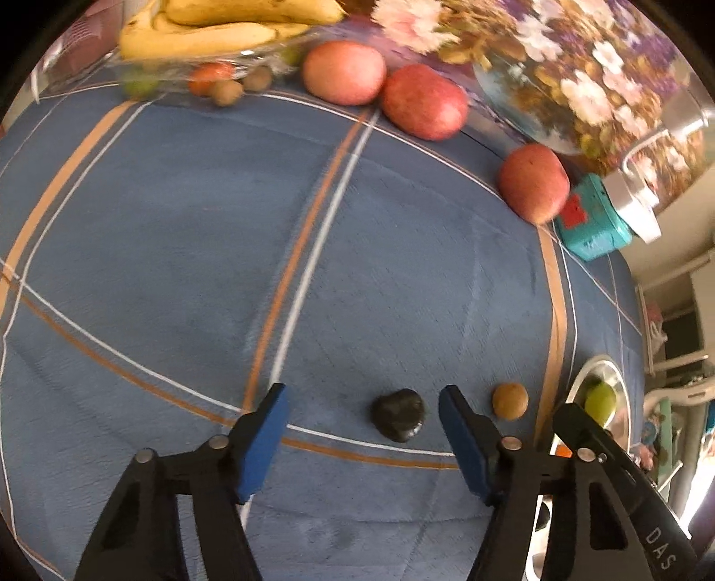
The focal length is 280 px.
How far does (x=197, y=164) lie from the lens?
0.440 ft

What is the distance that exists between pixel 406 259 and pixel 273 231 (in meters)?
0.080

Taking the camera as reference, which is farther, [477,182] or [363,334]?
[477,182]

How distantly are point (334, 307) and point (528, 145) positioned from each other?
23.6 cm

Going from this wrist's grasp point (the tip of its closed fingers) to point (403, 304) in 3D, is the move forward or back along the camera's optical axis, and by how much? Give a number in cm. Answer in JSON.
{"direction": "forward", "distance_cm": 2.4}

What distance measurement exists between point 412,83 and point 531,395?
266mm

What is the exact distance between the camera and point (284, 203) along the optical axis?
0.147m

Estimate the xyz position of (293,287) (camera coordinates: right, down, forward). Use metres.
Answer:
(-0.035, -0.014, 0.138)

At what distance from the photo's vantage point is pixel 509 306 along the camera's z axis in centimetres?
18.0

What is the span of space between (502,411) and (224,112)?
0.293 metres

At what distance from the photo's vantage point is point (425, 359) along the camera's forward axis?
15.1 centimetres

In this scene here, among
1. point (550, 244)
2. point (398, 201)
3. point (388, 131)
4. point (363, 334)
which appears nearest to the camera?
point (363, 334)

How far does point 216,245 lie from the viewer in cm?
12.9

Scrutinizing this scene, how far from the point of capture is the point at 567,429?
97 millimetres

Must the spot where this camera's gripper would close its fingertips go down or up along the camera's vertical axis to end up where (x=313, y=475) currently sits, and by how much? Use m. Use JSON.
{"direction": "down", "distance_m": 0.044}

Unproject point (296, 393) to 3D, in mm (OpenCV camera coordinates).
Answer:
(-31, 38, 125)

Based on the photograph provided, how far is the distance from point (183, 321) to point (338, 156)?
0.144 meters

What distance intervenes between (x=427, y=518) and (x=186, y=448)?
0.452 feet

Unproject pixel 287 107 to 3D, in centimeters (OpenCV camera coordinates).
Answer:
(-6.0, -16.5, 16.9)

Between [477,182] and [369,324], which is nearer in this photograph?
[369,324]

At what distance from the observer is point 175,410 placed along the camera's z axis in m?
0.102

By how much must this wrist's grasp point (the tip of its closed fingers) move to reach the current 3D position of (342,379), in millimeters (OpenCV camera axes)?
(-9, -2, 4)

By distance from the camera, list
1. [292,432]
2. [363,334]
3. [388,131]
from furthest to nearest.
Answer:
[388,131]
[363,334]
[292,432]

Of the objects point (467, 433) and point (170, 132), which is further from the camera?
point (170, 132)

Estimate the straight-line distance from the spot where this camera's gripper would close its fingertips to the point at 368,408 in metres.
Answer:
0.014

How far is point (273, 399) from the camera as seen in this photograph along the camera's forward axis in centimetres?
9.7

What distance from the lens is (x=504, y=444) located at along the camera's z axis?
71 millimetres
